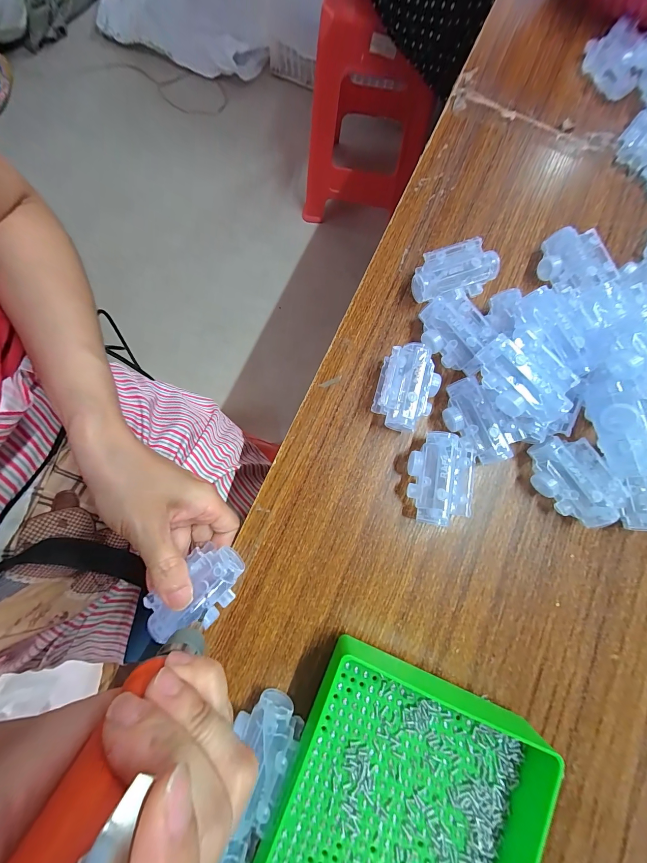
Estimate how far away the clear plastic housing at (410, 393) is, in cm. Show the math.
Edges: (420, 343), (394, 430)
Physical size ≈ 7.5 cm
Size in the image = √((420 - 394)² + (430 - 343)²) = 91 px
Focal length ≈ 300 px
Depth = focal length · physical size / size in the image = 300 · 7.5 / 91 = 24.7 cm
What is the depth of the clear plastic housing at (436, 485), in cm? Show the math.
Edges: (440, 431), (440, 526)
Physical size ≈ 7.4 cm
Size in the image = 526 - 431 = 95 px
Depth = focal length · physical size / size in the image = 300 · 7.4 / 95 = 23.4 cm
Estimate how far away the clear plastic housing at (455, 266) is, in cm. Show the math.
Edges: (411, 288), (500, 260)
Physical size ≈ 8.1 cm
Size in the image = √((500 - 411)² + (288 - 260)²) = 93 px
Depth = focal length · physical size / size in the image = 300 · 8.1 / 93 = 26.1 cm
